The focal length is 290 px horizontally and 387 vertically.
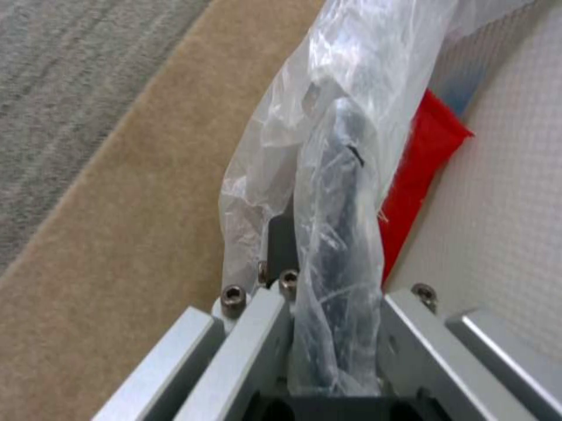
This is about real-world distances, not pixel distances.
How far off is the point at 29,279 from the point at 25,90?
18.1 cm

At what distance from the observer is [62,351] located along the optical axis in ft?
0.896

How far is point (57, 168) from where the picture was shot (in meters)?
0.327

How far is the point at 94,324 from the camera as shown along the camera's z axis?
28.9 centimetres

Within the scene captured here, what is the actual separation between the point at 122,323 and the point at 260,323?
27.7cm

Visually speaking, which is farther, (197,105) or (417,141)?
(197,105)

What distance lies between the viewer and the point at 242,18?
493 mm

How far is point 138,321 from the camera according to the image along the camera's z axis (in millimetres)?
302

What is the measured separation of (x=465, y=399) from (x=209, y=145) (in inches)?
14.73

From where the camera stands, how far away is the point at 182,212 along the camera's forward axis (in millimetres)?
353

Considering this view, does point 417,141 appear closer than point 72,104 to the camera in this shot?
Yes

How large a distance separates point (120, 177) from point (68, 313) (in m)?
0.124

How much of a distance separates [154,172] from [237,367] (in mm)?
332

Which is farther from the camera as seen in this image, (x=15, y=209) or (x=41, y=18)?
(x=41, y=18)

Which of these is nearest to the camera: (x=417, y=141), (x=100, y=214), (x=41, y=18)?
(x=417, y=141)

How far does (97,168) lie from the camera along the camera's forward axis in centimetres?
33.4

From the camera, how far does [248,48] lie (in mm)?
476

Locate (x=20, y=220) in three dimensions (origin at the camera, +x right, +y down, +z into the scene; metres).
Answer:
(-0.275, 0.006, 0.301)

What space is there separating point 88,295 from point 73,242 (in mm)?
47

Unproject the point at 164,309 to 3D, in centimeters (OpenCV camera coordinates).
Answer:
(-12.7, 8.0, 31.4)

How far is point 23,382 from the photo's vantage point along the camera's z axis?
25.7cm

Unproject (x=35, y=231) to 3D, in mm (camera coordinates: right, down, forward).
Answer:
(-259, 14, 300)

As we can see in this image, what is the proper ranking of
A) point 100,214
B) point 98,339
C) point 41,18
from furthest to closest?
point 41,18 → point 100,214 → point 98,339
